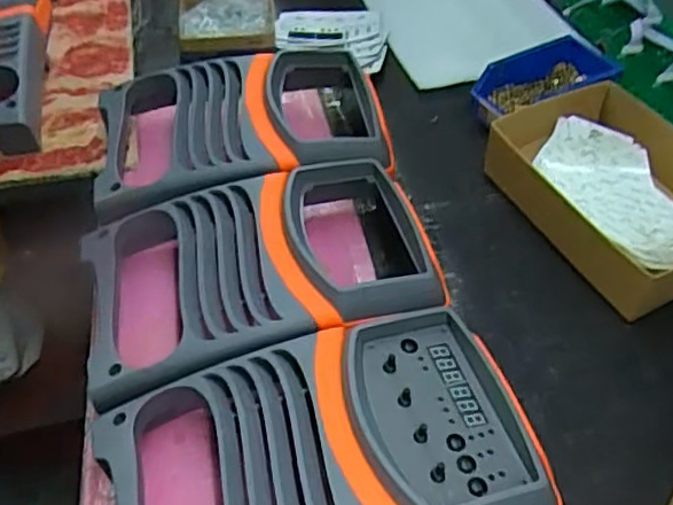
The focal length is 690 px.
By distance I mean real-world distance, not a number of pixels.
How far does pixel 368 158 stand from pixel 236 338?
0.253 meters

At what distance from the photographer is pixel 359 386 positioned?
0.543 meters

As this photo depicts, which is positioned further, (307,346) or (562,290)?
(562,290)

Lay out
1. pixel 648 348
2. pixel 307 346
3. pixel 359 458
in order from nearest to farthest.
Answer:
pixel 359 458 → pixel 307 346 → pixel 648 348

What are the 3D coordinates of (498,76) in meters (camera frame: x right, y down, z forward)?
(0.211, -0.229, 0.896)

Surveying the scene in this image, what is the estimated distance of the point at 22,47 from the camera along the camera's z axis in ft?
2.822

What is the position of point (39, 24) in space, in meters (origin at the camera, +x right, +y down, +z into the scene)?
(-0.381, -0.292, 0.897)

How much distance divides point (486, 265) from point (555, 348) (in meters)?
0.120

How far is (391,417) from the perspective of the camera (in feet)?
1.722

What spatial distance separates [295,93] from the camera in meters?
0.939

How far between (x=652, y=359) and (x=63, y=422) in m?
0.953

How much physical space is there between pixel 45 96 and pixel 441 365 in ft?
2.164

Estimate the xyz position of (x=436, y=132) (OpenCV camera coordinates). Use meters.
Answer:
(0.131, -0.157, 0.902)

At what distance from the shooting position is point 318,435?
0.524 meters

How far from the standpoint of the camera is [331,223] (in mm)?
780

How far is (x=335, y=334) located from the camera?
57.6cm

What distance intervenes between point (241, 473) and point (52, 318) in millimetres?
724

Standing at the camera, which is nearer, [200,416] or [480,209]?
[200,416]

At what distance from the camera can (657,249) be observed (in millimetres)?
708

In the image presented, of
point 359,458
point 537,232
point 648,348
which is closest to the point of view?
point 359,458

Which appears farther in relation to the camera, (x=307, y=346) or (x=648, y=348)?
(x=648, y=348)

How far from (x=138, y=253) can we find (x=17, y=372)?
52.3 cm

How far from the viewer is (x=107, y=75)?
3.083 ft
